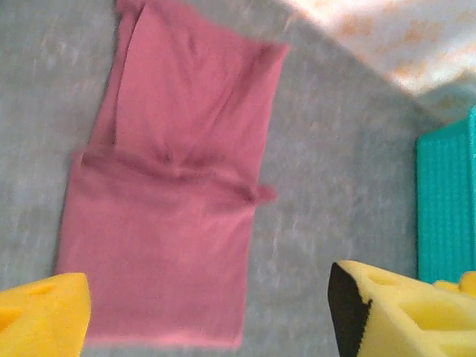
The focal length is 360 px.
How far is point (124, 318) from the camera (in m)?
0.343
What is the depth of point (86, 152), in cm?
33.2
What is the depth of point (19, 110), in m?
0.326
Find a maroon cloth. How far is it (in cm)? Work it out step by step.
Pixel: (164, 195)
Endpoints: (138, 342), (204, 18)
Size in pixels = sqrt((204 - 138)^2 + (342 - 18)^2) = 331 px
Real size: about 36.6 cm
Depth = focal length * real size / size in pixels = 360 * 36.6 / 331 = 39.8 cm
